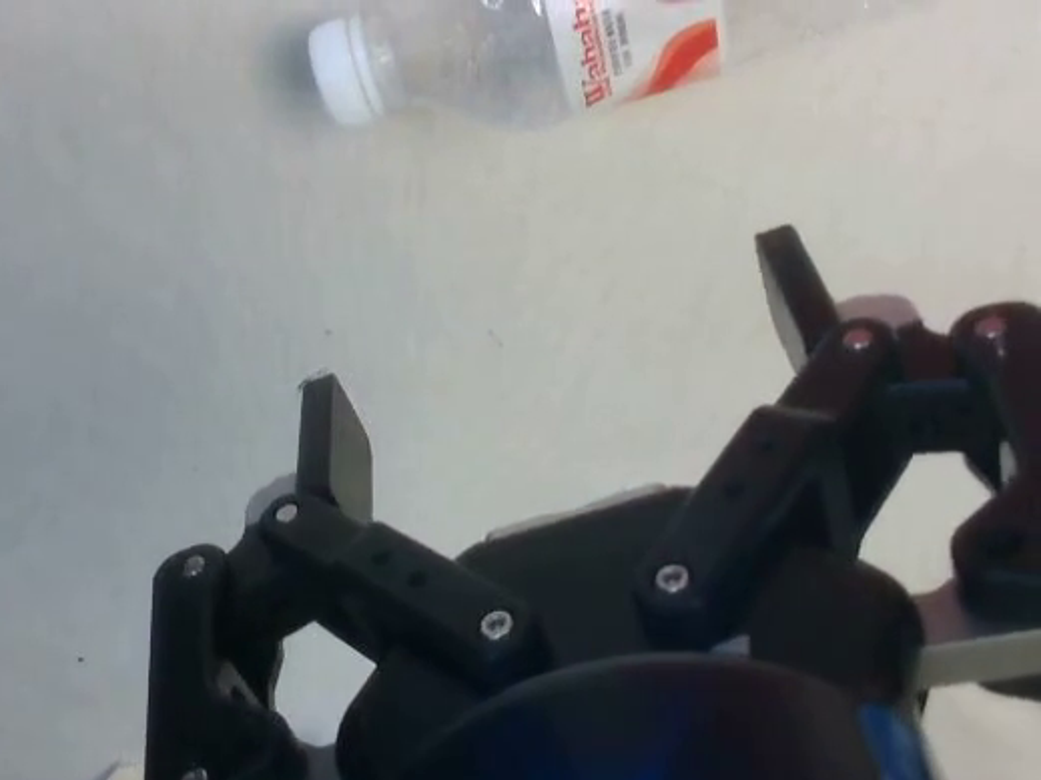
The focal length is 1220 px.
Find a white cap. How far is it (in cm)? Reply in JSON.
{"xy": [339, 49], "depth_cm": 37.7}
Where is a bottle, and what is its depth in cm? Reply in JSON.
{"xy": [508, 61], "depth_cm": 36.2}
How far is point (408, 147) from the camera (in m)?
0.44
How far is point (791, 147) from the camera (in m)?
0.44
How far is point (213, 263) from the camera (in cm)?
47.1
